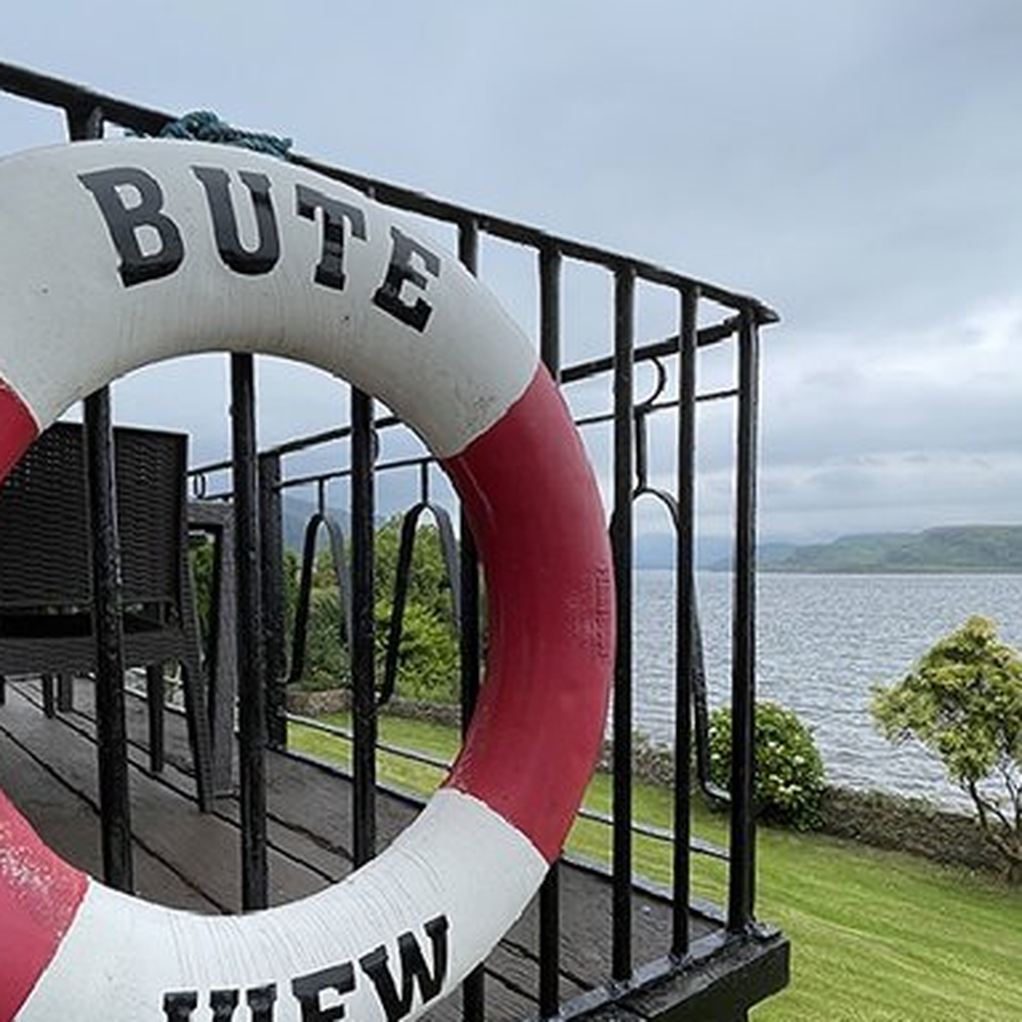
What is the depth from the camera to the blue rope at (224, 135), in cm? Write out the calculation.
Edge pixels: (165, 123), (292, 146)
Physical span parallel to the image plane ≈ 12.6 cm
Span in pixels = √((292 − 165)² + (146 − 123)²) = 129 px
Focal length ≈ 930 px
Depth = focal length × physical span ÷ span in pixels = 930 × 12.6 ÷ 129 = 90.8 cm
